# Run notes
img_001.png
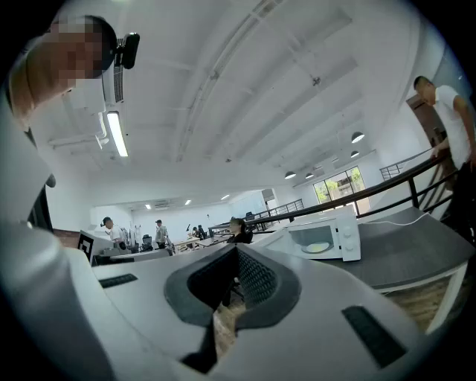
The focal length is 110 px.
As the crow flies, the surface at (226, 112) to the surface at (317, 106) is 10.8 feet.
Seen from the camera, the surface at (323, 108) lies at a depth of 10.0 feet.
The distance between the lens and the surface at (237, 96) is 8.1 feet.
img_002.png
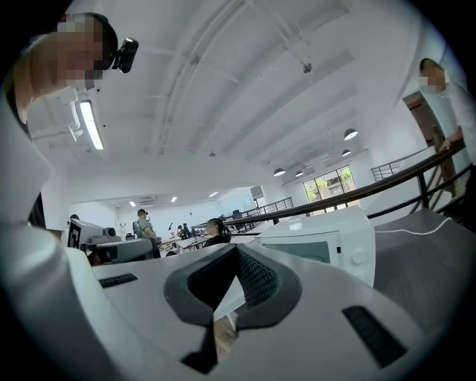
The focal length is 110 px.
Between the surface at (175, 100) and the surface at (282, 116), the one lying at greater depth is the surface at (282, 116).
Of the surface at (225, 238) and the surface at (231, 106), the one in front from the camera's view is the surface at (225, 238).
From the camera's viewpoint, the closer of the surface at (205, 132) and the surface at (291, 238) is the surface at (291, 238).
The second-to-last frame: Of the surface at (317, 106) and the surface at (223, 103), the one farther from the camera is the surface at (317, 106).
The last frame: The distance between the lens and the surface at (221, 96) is 8.0 feet.
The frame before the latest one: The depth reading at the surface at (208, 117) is 9.5 feet.
